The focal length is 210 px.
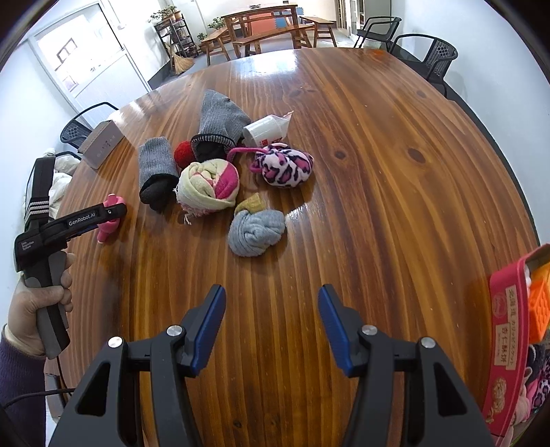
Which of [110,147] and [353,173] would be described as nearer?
[353,173]

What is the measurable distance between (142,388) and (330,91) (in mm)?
511

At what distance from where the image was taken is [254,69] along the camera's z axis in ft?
1.352

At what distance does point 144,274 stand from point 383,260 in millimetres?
258

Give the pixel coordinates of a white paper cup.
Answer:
(265, 130)

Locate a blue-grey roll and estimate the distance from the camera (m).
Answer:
(256,232), 0.176 m

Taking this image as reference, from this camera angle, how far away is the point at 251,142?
0.238 m

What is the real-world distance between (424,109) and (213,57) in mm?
3538

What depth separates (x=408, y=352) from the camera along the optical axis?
0.200 feet

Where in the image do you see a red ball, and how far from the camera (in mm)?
[184,153], 241 mm

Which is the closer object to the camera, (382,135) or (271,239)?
(271,239)

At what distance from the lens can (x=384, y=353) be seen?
2.32 inches

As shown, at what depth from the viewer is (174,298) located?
192 mm

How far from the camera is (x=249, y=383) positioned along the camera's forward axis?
0.146 m

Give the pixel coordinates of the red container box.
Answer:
(510, 338)

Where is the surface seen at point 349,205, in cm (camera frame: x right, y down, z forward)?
(7.7, -1.9, 21.0)

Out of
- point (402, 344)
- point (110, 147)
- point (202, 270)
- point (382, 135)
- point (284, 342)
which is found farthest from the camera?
point (110, 147)

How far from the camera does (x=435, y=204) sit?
7.67 inches

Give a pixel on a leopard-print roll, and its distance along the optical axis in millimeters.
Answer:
(286, 165), 194 millimeters

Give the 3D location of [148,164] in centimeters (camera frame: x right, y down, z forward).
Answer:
(-15.9, -7.7, 22.7)

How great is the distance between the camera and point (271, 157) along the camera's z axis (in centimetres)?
19.1

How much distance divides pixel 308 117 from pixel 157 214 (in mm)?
254
